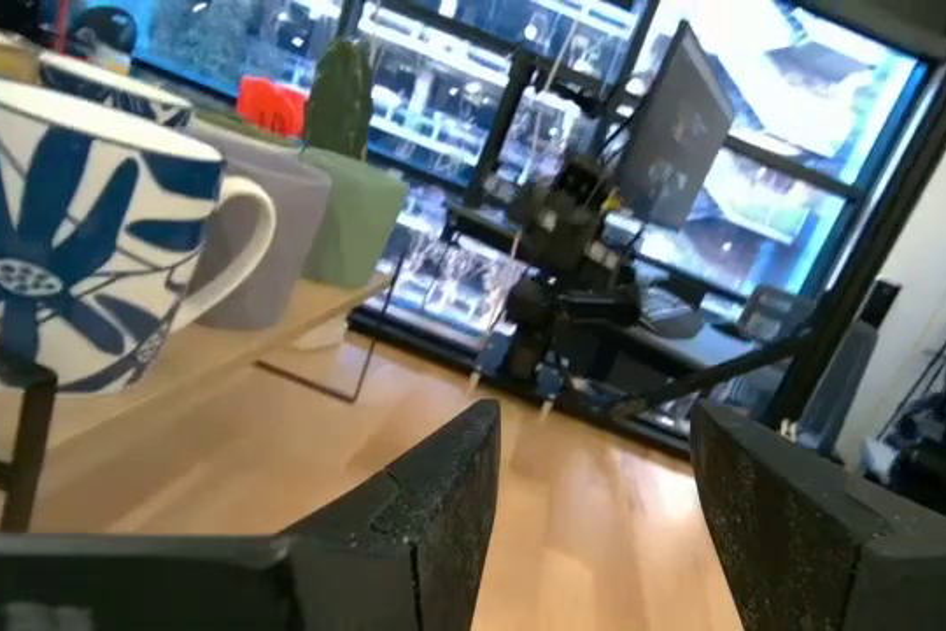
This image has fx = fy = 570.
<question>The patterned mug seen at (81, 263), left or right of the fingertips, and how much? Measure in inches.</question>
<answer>6.9 inches to the left.</answer>
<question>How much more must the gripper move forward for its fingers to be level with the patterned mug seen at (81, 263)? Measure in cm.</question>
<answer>Roughly 9.8 centimetres.</answer>
